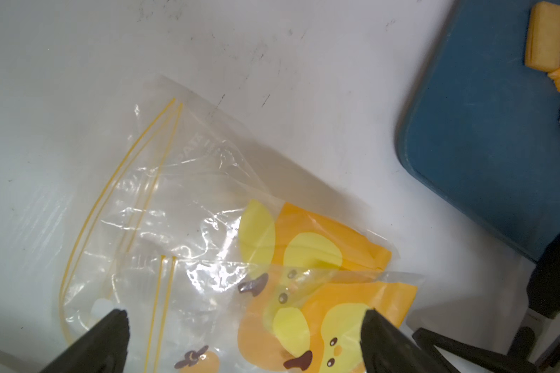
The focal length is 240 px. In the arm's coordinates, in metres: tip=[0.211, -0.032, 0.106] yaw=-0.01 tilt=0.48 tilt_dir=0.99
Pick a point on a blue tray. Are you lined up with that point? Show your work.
Blue tray: at (484, 146)
Going straight down, the gripper lands at: (213, 248)
Gap right in the picture ≈ 0.262 m
Gap up in the picture ≈ 0.078 m
Picture right, in the arm's axes = (cos(yaw), sin(yaw)) = (cos(-0.01), sin(-0.01)) = (1.000, -0.010)
Picture up, in the arm's axes = (-sin(yaw), cos(yaw)) = (0.010, 1.000)
Move = gap right * picture right + gap up * picture up = 0.262 * (1.000, -0.010) + 0.078 * (0.010, 1.000) = (0.263, 0.075) m
Goal = tip + move = (0.211, -0.032) + (0.263, 0.075) = (0.474, 0.043) m
Length of the move = sqrt(0.263^2 + 0.075^2) = 0.273 m
Lined up (within 0.02 m)? 0.273 >= 0.02, so no
